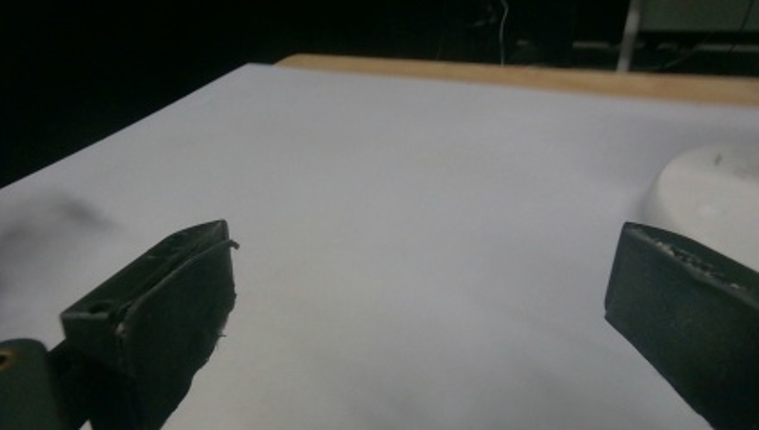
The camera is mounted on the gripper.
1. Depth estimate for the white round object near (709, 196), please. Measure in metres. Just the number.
0.200
